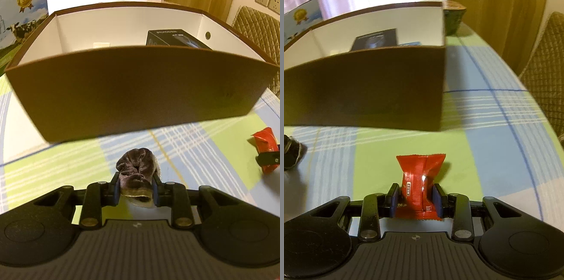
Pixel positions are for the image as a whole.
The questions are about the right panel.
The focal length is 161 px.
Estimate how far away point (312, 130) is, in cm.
23.1
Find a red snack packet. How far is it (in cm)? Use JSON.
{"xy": [420, 183], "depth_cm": 13.1}
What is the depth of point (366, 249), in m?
0.047
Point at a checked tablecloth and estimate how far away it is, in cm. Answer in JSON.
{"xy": [491, 155], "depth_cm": 18.8}
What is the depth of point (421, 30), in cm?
28.0
